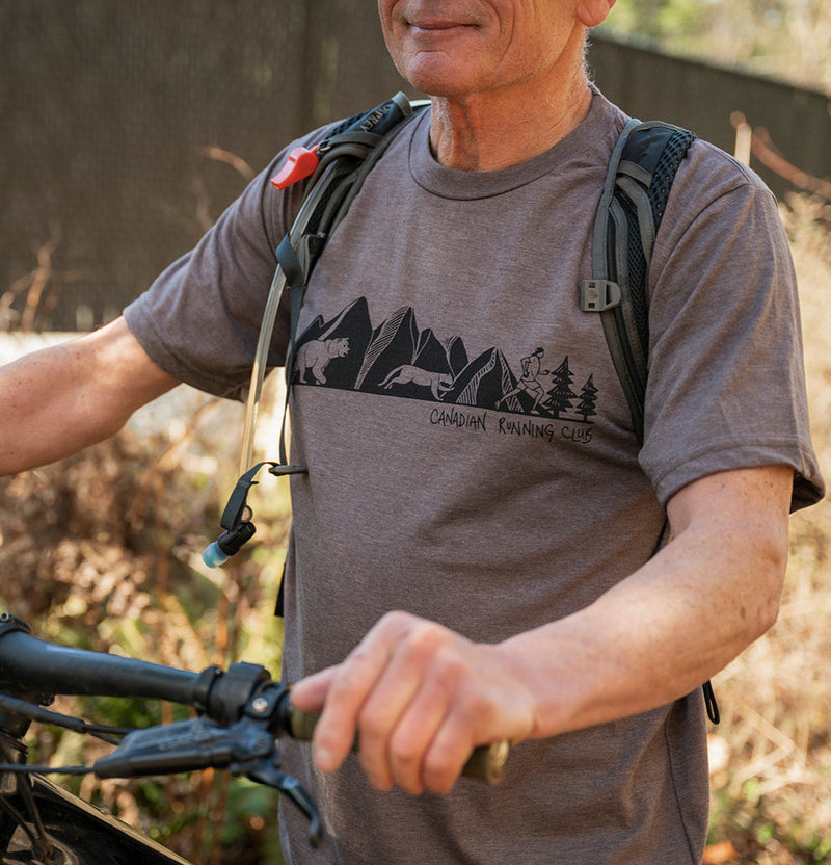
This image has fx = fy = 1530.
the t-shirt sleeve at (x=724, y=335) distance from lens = 1.172 metres
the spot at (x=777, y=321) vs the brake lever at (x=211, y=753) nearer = the brake lever at (x=211, y=753)
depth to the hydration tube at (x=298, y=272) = 1.448 metres
